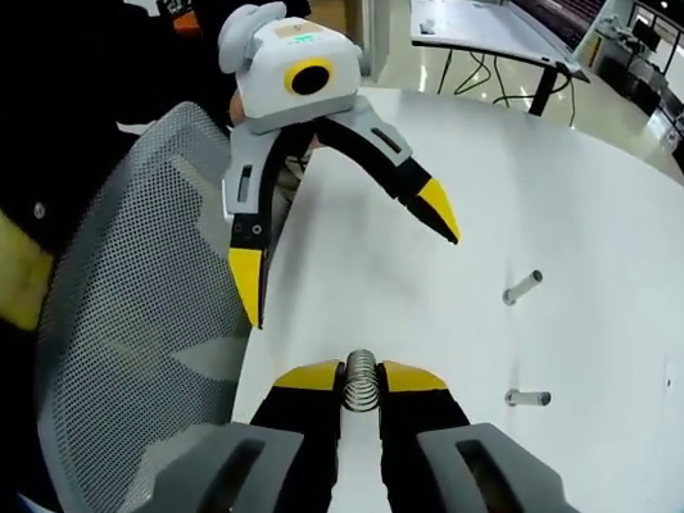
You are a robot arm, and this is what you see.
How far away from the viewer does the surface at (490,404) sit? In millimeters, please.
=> 194 mm
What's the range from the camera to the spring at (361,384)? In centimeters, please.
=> 11.3 cm
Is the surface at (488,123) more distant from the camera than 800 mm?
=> Nope
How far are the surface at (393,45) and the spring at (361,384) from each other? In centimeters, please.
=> 274.4 cm
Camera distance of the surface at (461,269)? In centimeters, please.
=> 25.7 cm
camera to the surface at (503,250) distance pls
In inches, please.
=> 10.2 in
